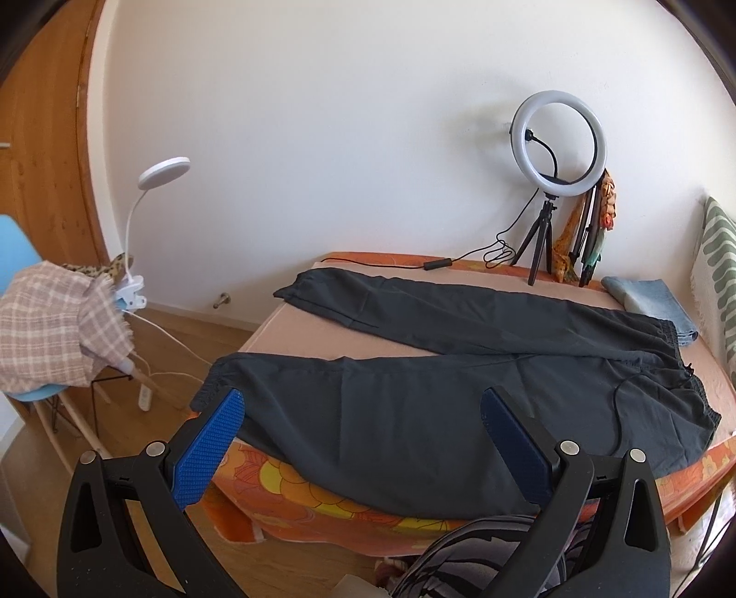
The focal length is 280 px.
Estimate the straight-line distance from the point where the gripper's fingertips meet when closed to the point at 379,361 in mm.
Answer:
265

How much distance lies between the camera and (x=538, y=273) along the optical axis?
66.4 centimetres

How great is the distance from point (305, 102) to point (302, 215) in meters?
0.331

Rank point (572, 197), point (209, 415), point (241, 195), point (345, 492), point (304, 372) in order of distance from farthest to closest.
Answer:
point (241, 195), point (572, 197), point (304, 372), point (345, 492), point (209, 415)

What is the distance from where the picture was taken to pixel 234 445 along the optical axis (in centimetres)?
27.2

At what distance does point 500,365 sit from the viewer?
14.54 inches

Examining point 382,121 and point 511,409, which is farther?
point 382,121

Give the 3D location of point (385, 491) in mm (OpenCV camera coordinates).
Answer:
(21, 179, 230)

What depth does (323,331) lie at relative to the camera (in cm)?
46.7

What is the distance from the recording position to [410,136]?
604mm

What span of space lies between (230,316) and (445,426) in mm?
1004

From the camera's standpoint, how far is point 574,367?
0.345m

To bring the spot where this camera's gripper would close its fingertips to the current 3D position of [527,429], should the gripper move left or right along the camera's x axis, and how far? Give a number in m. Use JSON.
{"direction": "right", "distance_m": 0.051}

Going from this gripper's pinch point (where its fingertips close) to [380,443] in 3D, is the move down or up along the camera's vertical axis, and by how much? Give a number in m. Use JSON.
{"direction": "down", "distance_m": 0.113}

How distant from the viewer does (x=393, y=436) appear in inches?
11.18

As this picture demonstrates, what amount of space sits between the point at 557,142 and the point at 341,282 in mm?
650

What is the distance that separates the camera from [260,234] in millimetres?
843

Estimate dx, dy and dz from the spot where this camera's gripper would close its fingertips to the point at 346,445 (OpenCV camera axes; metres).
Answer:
(-0.018, 0.114, 0.145)

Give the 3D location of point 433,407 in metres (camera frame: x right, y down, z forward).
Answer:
(0.083, 0.122, 0.316)

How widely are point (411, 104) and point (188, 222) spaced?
855mm

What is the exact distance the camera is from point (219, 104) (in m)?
0.632

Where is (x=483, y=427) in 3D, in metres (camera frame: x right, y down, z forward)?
(0.138, 0.141, 0.285)

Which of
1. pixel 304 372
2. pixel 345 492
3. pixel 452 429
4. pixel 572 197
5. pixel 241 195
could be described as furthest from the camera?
pixel 241 195

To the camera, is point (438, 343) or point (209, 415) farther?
point (438, 343)

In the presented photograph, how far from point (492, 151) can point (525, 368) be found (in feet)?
1.713

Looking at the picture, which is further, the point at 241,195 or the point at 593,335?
the point at 241,195

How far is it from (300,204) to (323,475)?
2.319 feet
